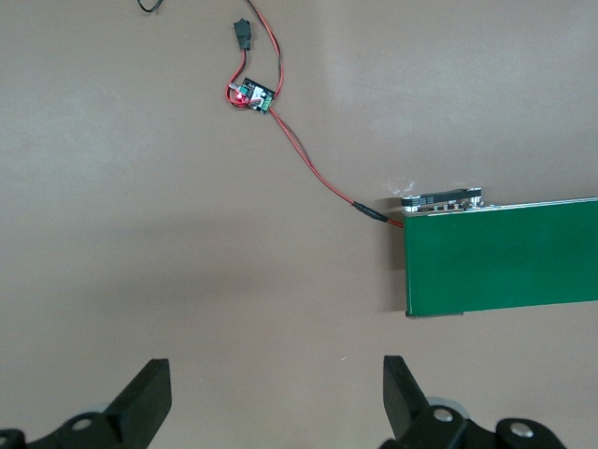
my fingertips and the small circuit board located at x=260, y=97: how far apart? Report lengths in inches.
About 17.4 in
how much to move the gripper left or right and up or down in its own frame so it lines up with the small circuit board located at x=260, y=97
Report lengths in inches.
Left 2.0 in, up 8.6 in
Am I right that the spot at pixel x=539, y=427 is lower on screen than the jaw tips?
Yes
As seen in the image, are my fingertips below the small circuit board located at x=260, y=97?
Yes
